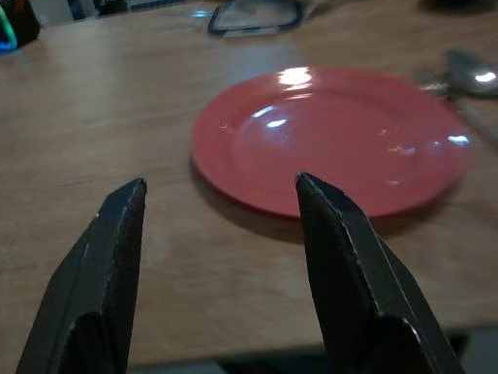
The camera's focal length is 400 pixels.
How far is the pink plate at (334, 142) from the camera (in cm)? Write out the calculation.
Real span ≈ 20.0 cm
Endpoints: (192, 142), (468, 142)
Span in the image = 468 - 192 = 276 px
Depth = focal length · real span / span in the image = 400 · 20.0 / 276 = 29.0 cm
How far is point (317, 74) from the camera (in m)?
0.38
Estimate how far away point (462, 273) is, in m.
0.21
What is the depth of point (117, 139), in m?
0.39
